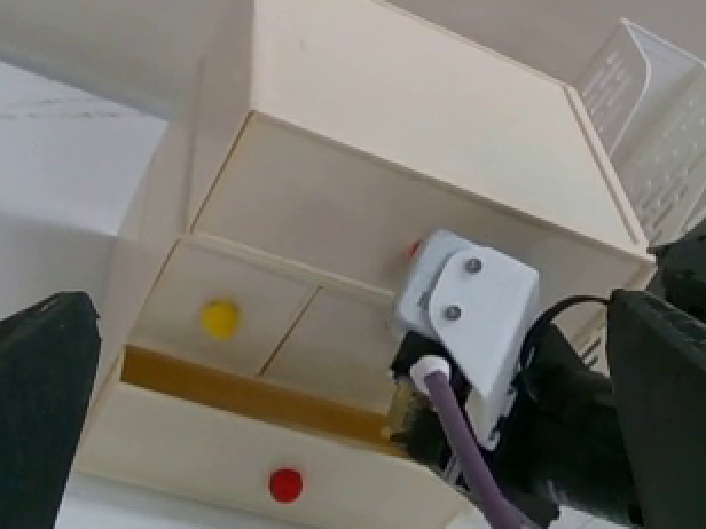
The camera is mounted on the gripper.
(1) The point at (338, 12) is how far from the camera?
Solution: approximately 488 mm
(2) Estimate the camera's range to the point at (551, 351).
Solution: approximately 376 mm
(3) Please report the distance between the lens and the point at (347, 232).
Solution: approximately 429 mm
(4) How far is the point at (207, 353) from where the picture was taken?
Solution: approximately 479 mm
